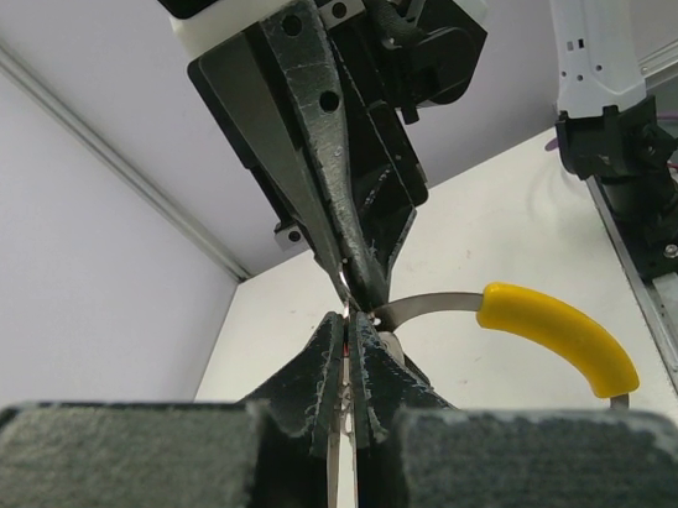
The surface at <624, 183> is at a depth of 18.9 in.
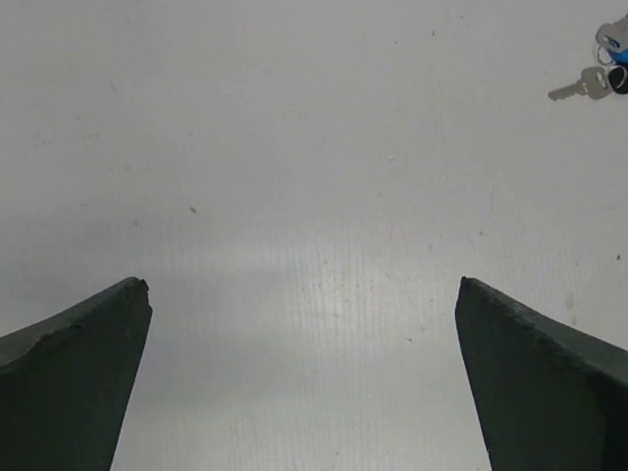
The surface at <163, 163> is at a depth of 12.4 in.
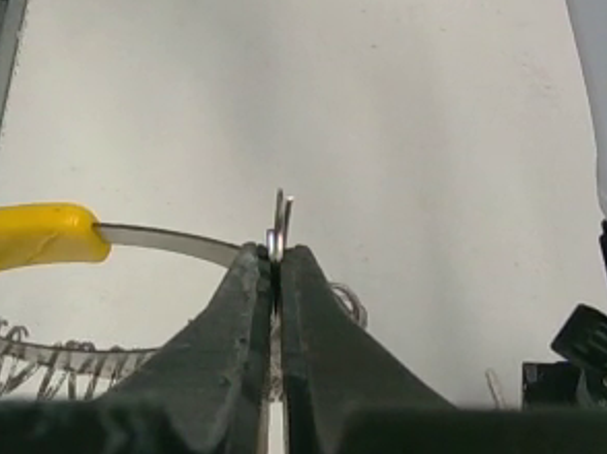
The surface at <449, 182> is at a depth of 24.8 in.
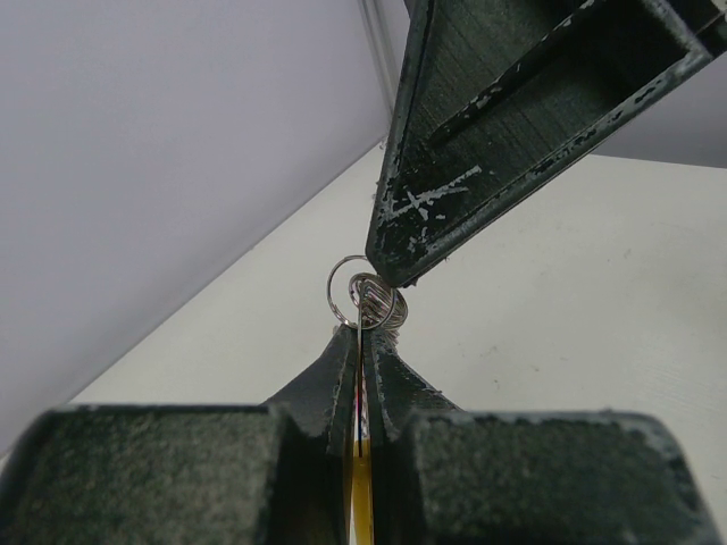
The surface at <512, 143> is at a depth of 4.1 in.
